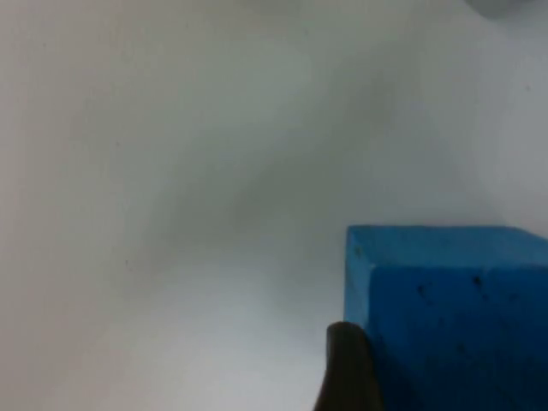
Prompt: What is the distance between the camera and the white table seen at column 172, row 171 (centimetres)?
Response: Depth: 15.2 cm.

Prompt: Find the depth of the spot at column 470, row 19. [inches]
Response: About 5.7 in.

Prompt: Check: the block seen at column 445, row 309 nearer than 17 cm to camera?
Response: yes

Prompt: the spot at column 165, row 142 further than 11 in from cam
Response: no

